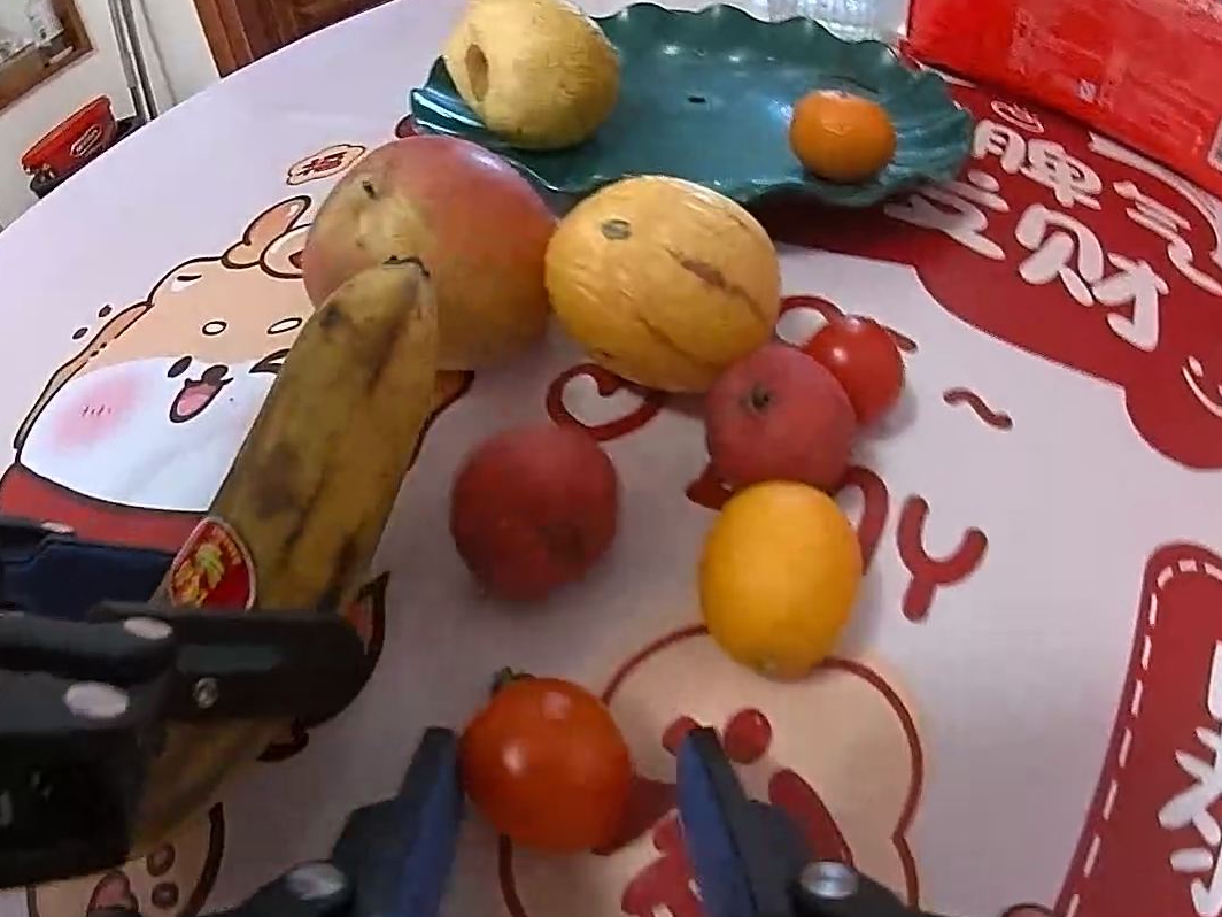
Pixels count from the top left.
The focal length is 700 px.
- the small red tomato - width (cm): 2.9
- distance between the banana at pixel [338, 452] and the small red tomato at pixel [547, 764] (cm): 6.6
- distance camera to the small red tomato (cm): 10.9
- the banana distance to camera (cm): 12.1
